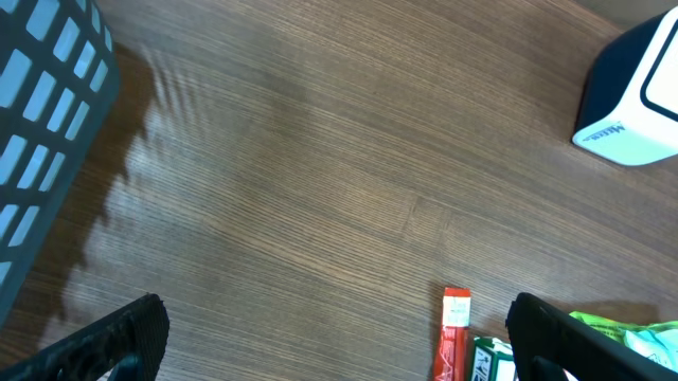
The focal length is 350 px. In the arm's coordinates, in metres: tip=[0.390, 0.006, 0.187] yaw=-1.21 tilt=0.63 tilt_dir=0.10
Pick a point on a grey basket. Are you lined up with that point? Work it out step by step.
Grey basket: pixel (59, 77)
Where the gripper would land, going straight down: (293, 266)
Error right in the image ≈ -0.140 m
Error up in the image ≈ 0.110 m
Image right, in the arm's axes = (cos(yaw), sin(yaw)) = (cos(-1.21), sin(-1.21)) = (0.353, -0.936)
Image up, in the arm's axes = (-sin(yaw), cos(yaw)) = (0.936, 0.353)
Move = error right * image right + error up * image up = -0.140 * (0.353, -0.936) + 0.110 * (0.936, 0.353) = (0.054, 0.170) m
New position = tip + move = (0.390, 0.006) + (0.054, 0.170) = (0.444, 0.176) m
Length of the move = sqrt(0.054^2 + 0.170^2) = 0.178 m
Lined up (within 0.02 m)? 0.178 >= 0.02, so no
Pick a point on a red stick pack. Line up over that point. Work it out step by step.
Red stick pack: pixel (450, 355)
Where the gripper would land, going straight down: (293, 266)
Error right in the image ≈ 0.142 m
Error up in the image ≈ -0.078 m
Image right, in the arm's axes = (cos(yaw), sin(yaw)) = (cos(-1.21), sin(-1.21)) = (0.353, -0.936)
Image up, in the arm's axes = (-sin(yaw), cos(yaw)) = (0.936, 0.353)
Move = error right * image right + error up * image up = 0.142 * (0.353, -0.936) + (-0.078) * (0.936, 0.353) = (-0.023, -0.160) m
New position = tip + move = (0.390, 0.006) + (-0.023, -0.160) = (0.367, -0.154) m
Length of the move = sqrt((-0.023)^2 + (-0.160)^2) = 0.162 m
Lined up already (within 0.02 m)? 0.162 >= 0.02, so no
